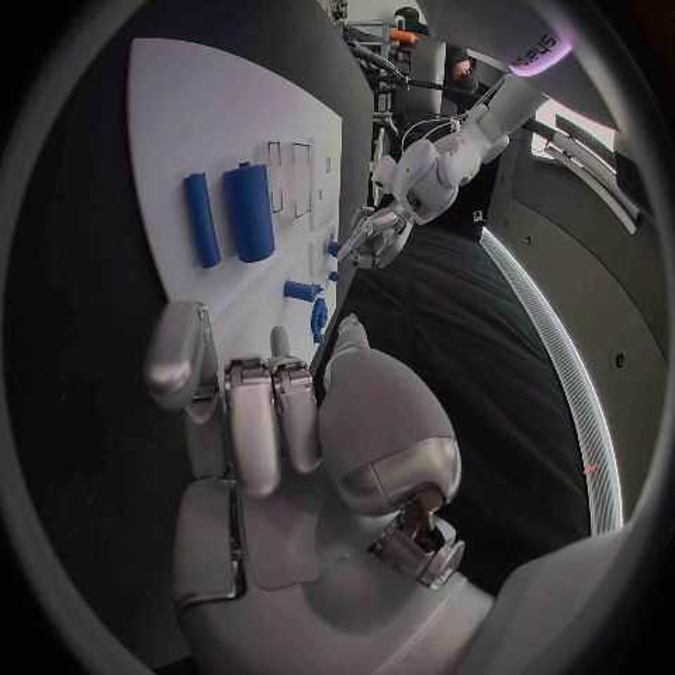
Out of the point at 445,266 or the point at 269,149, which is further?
the point at 445,266

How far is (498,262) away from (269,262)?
2986 mm

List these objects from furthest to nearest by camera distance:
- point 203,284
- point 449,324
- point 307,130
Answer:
point 449,324, point 307,130, point 203,284

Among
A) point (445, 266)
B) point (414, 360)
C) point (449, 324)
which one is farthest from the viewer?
point (445, 266)

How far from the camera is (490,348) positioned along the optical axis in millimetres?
982

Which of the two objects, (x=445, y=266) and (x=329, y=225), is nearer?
(x=329, y=225)

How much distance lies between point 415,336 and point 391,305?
24.5 cm

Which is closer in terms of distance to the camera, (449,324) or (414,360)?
(414,360)

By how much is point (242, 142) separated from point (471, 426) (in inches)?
39.69

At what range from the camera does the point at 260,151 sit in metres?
0.133

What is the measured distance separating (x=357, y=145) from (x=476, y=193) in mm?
3121

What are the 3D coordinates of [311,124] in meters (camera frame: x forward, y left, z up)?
(0.190, 0.026, 0.225)

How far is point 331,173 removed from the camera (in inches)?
11.08

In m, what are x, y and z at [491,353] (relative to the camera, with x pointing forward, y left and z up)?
(0.952, -1.015, -0.085)

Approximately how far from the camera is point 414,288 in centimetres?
133.5

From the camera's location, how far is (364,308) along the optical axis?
3.804 feet

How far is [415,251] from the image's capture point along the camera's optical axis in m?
1.818

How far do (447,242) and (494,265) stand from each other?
2.319 ft

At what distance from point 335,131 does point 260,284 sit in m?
0.273

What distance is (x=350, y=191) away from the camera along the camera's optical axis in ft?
1.485

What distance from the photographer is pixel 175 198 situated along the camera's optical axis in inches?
3.11

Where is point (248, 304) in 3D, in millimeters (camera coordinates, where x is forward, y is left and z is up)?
(168, 78, 25)

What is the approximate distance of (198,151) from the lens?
8.2 cm
